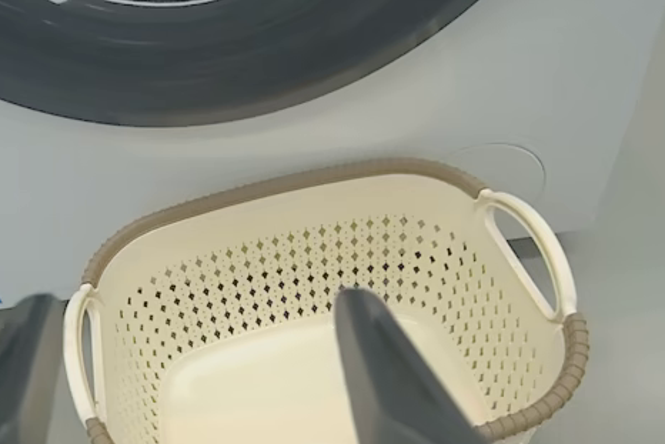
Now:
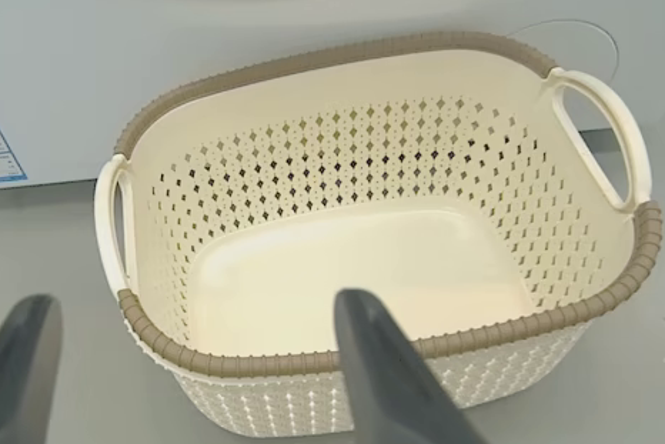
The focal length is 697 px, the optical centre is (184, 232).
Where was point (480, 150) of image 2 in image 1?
[426, 262]
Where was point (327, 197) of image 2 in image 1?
[288, 310]
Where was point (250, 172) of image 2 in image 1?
[213, 290]
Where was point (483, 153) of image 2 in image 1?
[429, 264]
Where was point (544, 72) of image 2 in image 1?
[474, 193]
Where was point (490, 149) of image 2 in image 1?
[435, 260]
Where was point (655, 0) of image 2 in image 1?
[571, 121]
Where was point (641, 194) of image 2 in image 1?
[567, 306]
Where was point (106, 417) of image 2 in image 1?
out of view
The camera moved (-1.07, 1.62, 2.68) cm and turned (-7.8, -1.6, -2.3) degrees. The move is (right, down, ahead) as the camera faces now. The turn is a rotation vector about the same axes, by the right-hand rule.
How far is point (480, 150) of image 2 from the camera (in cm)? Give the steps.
Same point in image 1: (426, 262)
Lens distortion: small
Without the rotation = (426, 262) rotated by (7.8, 1.6, 2.3) degrees = (449, 177)
Parallax in x = 449 - 480 = -31 px
Pixels from centre = 449 - 184 = 265 px
Depth = (focal length × move right - pixels from centre × move ahead) / parallax = (697 × (-1.07) - 265 × 2.68) / (-31) = (-745.79 - 710.2) / (-31) = -1455.99 / (-31) = 47.0 cm
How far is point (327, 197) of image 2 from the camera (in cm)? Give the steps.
Same point in image 1: (288, 310)
Lens distortion: small
Without the rotation = (288, 310) rotated by (7.8, 1.6, 2.3) degrees = (306, 219)
Parallax in y = 219 - 197 = 22 px
Pixels from centre = 219 - 232 = -13 px
Depth = (focal length × move down - pixels from centre × move ahead) / parallax = (697 × 1.62 - (-13) × 2.68) / 22 = (1129.14 - (-34.84)) / 22 = 1163.98 / 22 = 52.9 cm
